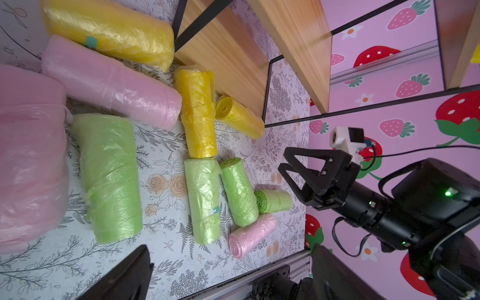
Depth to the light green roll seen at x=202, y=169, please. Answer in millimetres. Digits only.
280

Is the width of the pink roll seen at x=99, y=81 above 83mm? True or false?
false

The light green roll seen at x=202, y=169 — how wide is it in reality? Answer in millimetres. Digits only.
49

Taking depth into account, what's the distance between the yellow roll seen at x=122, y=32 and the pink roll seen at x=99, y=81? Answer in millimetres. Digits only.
66

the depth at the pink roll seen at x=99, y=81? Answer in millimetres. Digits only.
182

